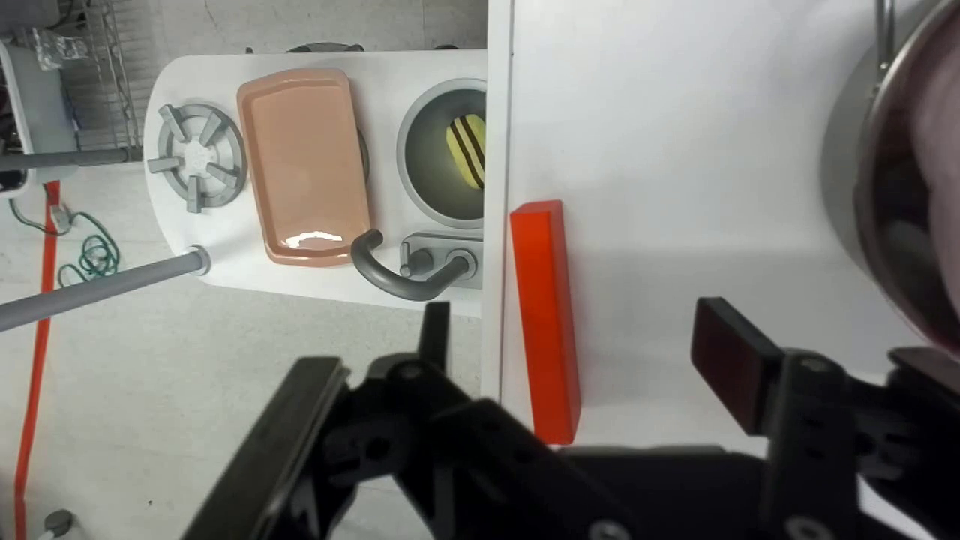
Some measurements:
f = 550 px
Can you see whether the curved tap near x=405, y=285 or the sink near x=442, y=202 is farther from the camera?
Of the curved tap near x=405, y=285 and the sink near x=442, y=202, the one sitting further away is the sink.

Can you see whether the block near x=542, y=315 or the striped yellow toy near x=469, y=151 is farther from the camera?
Of the block near x=542, y=315 and the striped yellow toy near x=469, y=151, the one sitting further away is the striped yellow toy.

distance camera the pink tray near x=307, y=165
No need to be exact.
The estimated depth of the pink tray near x=307, y=165 from the camera is 26 in.

